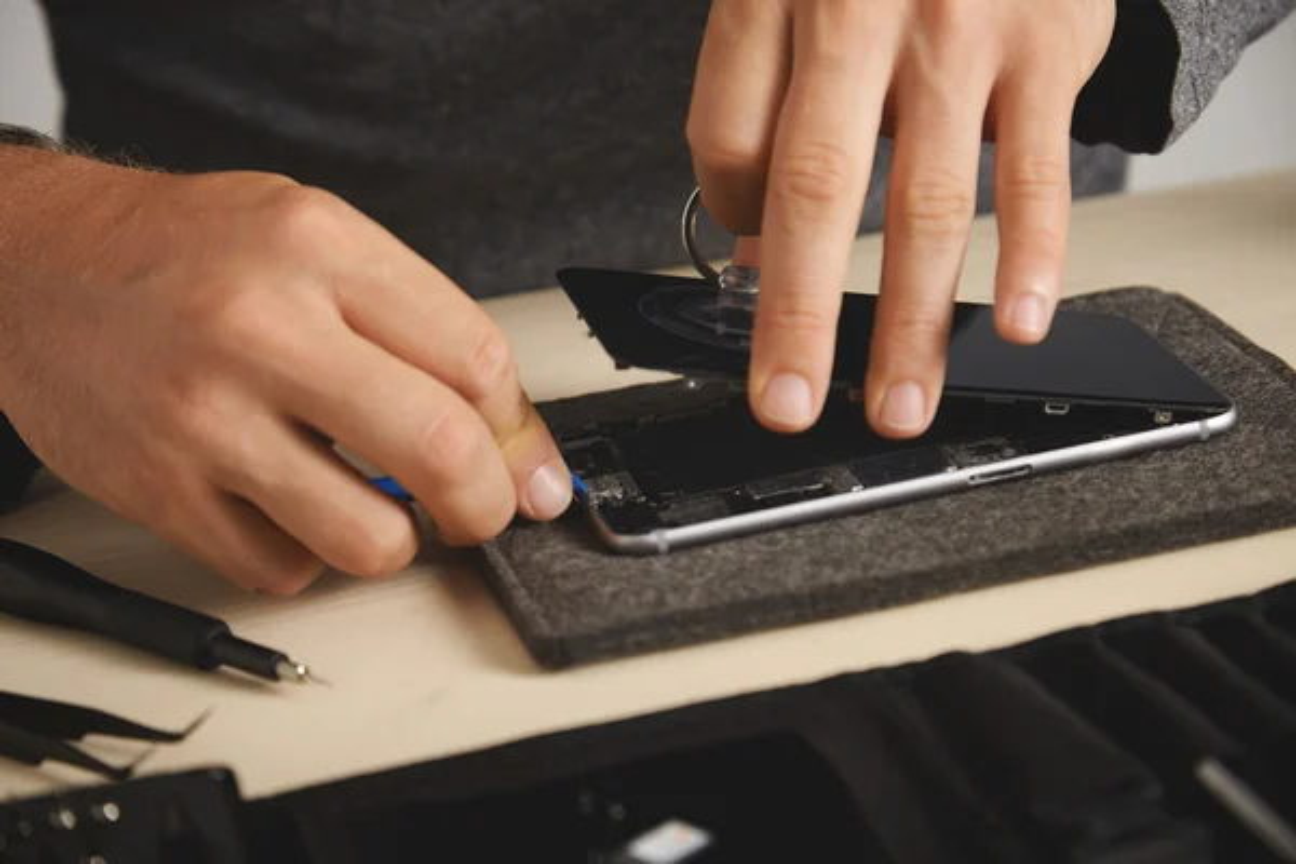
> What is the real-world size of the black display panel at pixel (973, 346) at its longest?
13.3 cm
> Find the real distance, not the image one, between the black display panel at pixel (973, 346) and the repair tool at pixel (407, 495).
11.9 cm
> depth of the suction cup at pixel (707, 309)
47.8 cm
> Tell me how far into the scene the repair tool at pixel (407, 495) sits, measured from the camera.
47.4 cm
